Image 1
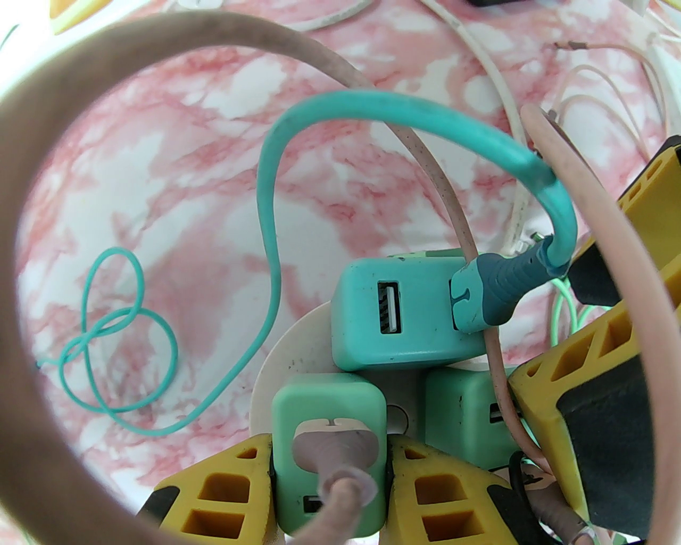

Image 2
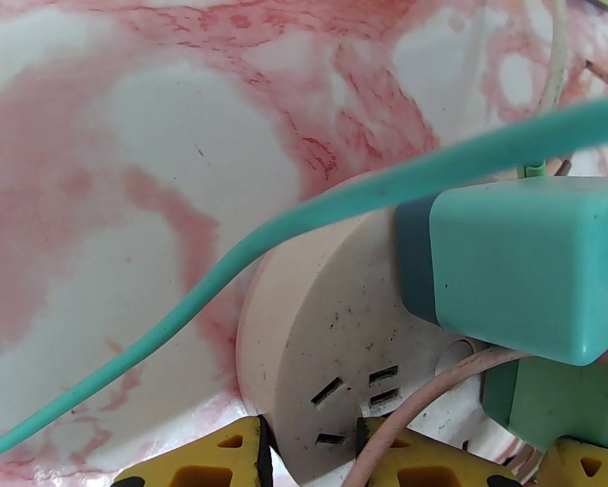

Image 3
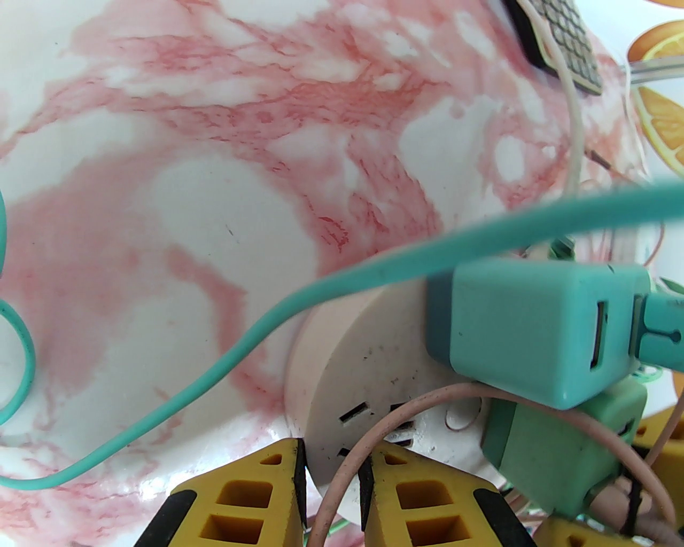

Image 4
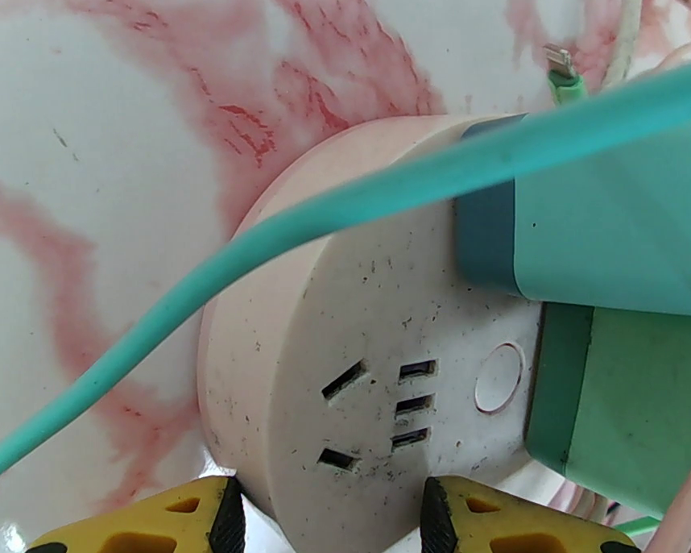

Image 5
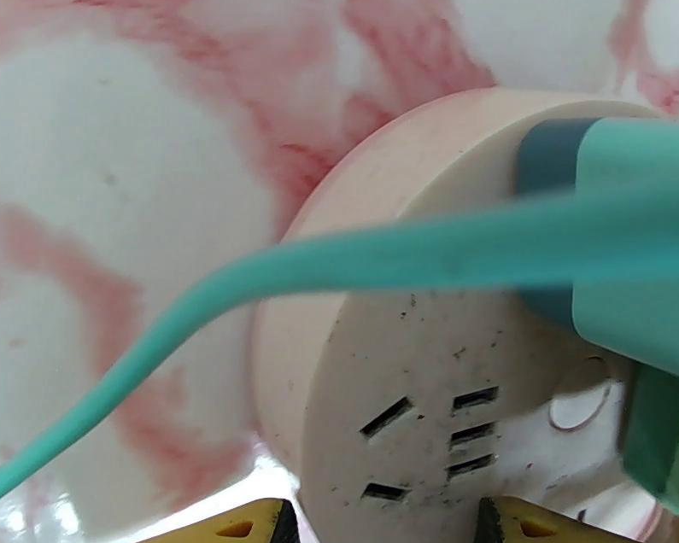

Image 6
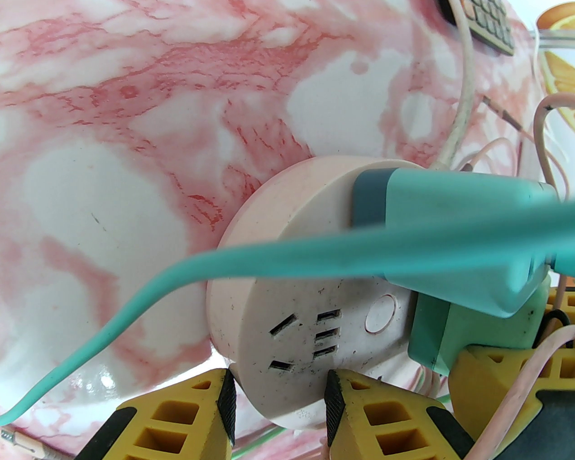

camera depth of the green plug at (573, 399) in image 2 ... 7.1 centimeters
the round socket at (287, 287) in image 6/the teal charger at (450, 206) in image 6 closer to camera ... The teal charger
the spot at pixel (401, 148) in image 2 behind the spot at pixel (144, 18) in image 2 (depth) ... 4.0 centimeters
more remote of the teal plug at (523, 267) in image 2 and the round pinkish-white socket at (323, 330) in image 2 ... The round pinkish-white socket
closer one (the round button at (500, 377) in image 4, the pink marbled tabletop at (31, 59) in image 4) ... The pink marbled tabletop
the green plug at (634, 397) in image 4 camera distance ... 8.1 centimeters
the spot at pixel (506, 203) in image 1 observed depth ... 16.2 centimeters
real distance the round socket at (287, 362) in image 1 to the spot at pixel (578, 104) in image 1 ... 22.9 centimeters
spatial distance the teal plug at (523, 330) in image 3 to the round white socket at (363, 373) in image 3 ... 4.1 centimeters
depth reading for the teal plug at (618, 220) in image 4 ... 6.6 centimeters
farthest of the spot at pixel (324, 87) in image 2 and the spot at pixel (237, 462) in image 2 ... The spot at pixel (324, 87) in image 2
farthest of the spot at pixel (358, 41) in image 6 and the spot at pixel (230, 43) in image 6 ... The spot at pixel (358, 41) in image 6
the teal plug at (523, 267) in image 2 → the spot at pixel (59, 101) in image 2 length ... 10.0 centimeters
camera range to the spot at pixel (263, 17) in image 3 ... 9.9 centimeters
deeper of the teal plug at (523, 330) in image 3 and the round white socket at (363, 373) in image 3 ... The round white socket
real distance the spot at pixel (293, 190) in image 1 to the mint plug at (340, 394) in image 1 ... 12.0 centimeters
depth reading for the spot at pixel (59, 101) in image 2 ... 8.1 centimeters
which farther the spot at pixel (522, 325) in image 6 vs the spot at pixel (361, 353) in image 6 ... The spot at pixel (361, 353) in image 6
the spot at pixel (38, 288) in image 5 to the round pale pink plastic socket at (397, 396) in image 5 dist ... 5.7 centimeters
